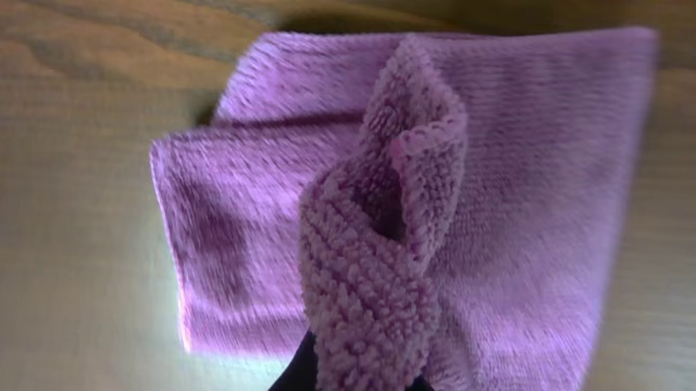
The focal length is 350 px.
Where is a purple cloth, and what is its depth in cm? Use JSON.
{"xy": [446, 142], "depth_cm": 10.5}
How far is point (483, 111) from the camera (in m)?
0.128
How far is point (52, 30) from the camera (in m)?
0.134
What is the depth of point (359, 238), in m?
0.092
